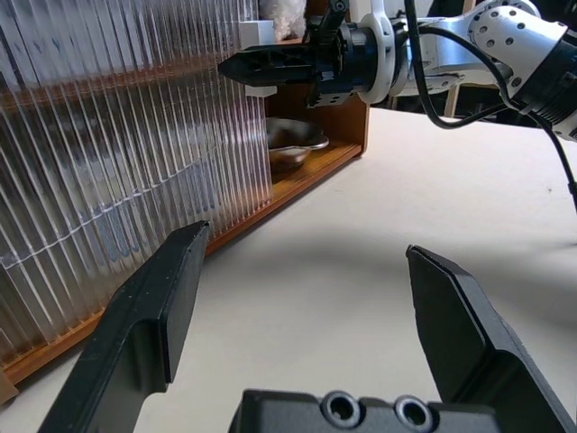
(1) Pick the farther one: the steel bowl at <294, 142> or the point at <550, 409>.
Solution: The steel bowl at <294, 142> is farther.
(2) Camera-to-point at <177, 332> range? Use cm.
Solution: Maybe 7.5 centimeters.
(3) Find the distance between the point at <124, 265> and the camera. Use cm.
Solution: I'd estimate 25.2 centimeters.
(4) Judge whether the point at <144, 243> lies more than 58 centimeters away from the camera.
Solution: no
